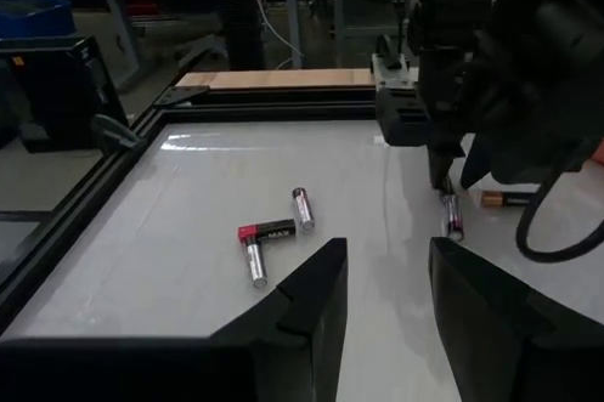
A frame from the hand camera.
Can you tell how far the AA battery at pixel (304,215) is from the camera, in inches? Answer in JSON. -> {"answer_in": 13.7}
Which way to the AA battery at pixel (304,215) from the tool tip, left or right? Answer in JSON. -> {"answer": "left"}
